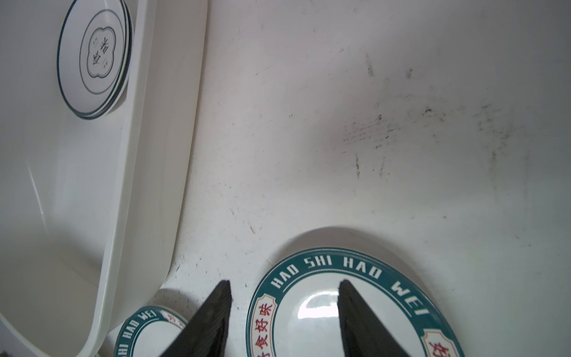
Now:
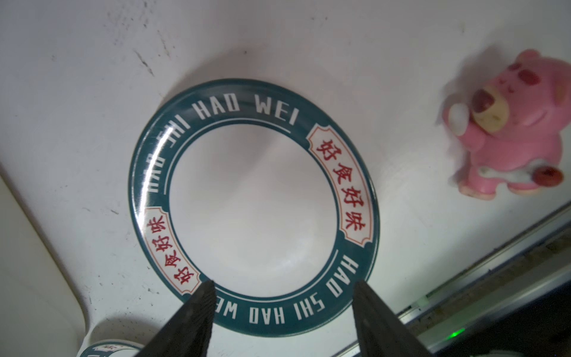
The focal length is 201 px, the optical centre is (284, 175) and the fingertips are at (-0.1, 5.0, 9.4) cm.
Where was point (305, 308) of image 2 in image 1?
out of view
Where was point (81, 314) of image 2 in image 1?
[167, 274]
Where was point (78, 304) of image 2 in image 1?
[170, 266]
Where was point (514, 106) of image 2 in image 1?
out of view
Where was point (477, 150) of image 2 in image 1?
out of view
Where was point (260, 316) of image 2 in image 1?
out of view
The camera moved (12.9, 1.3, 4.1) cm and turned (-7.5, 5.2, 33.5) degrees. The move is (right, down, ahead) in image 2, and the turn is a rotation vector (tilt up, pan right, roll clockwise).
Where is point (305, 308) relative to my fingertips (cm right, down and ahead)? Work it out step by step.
Match in image 1: out of view, so can't triangulate
Depth by eye: about 15.7 cm
Right of the camera: about 1.7 cm
Down from the camera: about 9.8 cm
From the fingertips = (right, down, depth) - fingertips = (1.7, 9.8, 15.7) - (-0.1, 5.0, 9.4) = (1.8, 4.8, 6.3) cm
Would closing now pinch that exact spot? no
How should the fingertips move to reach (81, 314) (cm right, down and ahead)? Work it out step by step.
Match in image 1: (167, 274)
Lens distortion: small
Without the rotation = (167, 274) rotated by (7.5, -5.2, -33.5) degrees = (218, 298)
Parallax in x = 218 - 81 = 137 px
Pixels from centre = 218 - 284 = -66 px
Depth = (focal length * move right - pixels from centre * move ahead) / parallax = (201 * 12.9 - (-66) * 4.1) / 137 = (2592.9 - (-270.6)) / 137 = 2863.5 / 137 = 20.9 cm
Right of the camera: about -21.2 cm
Down from the camera: about 13.5 cm
From the fingertips = (right, down, depth) - fingertips = (-21.2, 13.5, 20.9) - (-0.1, 5.0, 9.4) = (-21.1, 8.5, 11.5) cm
Would closing now pinch that exact spot? no
